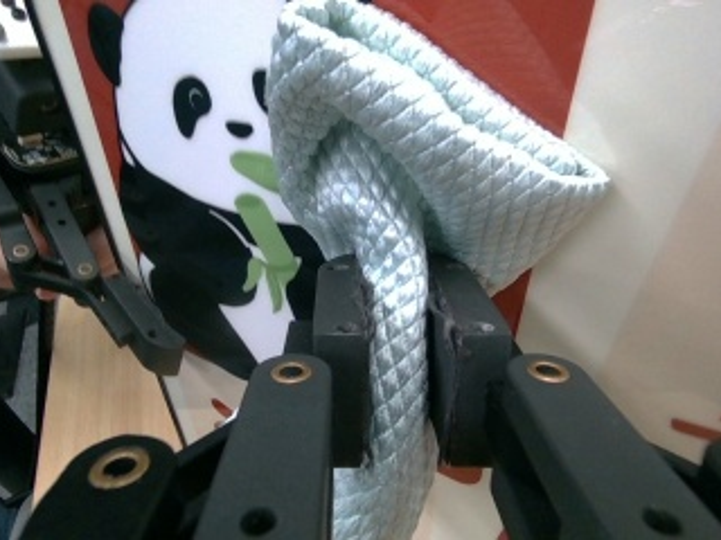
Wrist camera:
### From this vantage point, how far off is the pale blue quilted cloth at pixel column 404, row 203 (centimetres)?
8.7 cm

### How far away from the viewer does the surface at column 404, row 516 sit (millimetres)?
89 mm

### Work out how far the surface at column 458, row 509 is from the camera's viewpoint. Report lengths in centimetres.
15.6 cm

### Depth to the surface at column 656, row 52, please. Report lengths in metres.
0.078 m

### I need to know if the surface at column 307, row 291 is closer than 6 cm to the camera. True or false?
False

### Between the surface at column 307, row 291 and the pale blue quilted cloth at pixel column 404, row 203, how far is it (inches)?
2.5 in

